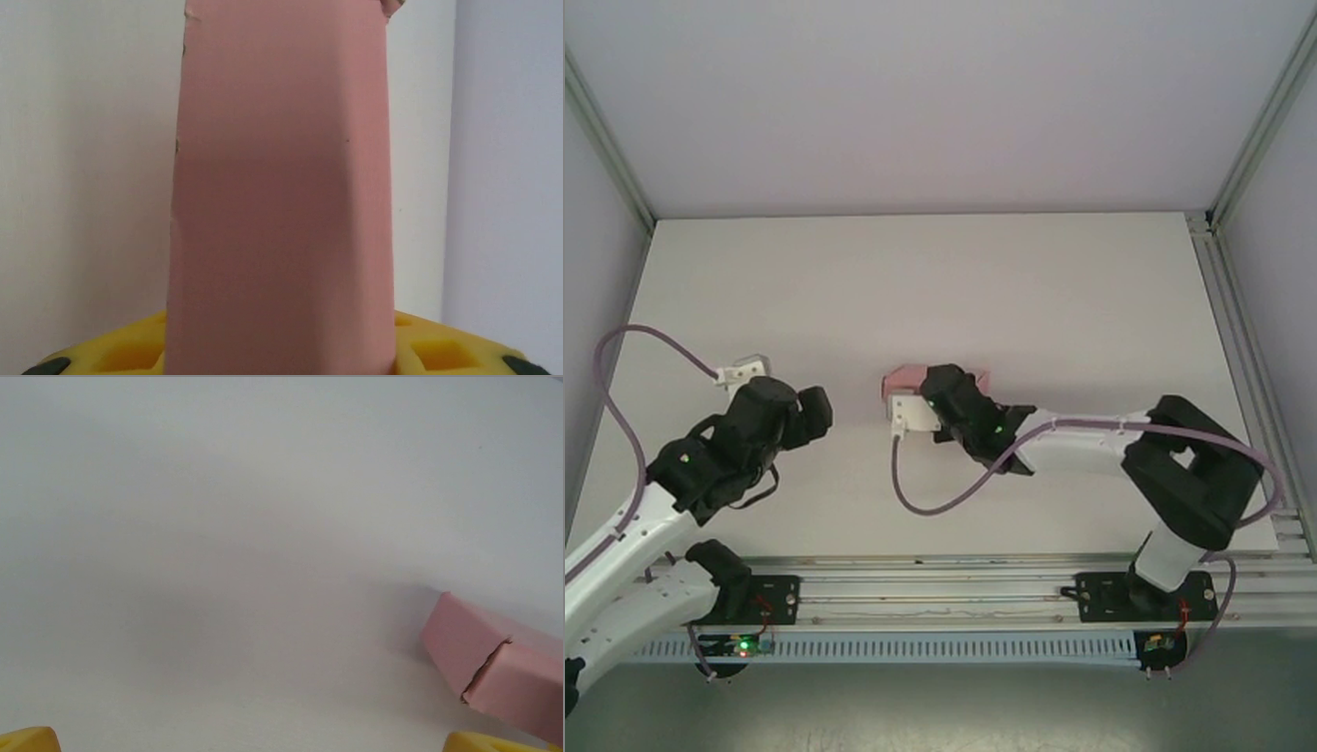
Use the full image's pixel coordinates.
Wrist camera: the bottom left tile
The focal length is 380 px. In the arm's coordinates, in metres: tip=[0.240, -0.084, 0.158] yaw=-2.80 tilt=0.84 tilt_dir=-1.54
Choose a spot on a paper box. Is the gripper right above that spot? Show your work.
Paper box: pixel (492, 663)
Going straight down, the gripper lands at: (179, 743)
Error right in the image ≈ 0.145 m
Error up in the image ≈ 0.039 m
Image right, in the arm's axes = (cos(yaw), sin(yaw)) = (cos(-2.80), sin(-2.80)) = (-0.942, -0.335)
Image up, in the arm's axes = (-sin(yaw), cos(yaw)) = (0.335, -0.942)
Move = error right * image right + error up * image up = 0.145 * (-0.942, -0.335) + 0.039 * (0.335, -0.942) = (-0.124, -0.085) m
New position = tip + move = (0.240, -0.084) + (-0.124, -0.085) = (0.116, -0.169) m
Distance to move = sqrt((-0.124)^2 + (-0.085)^2) = 0.150 m
Lined up (within 0.02 m)? 0.150 >= 0.02, so no
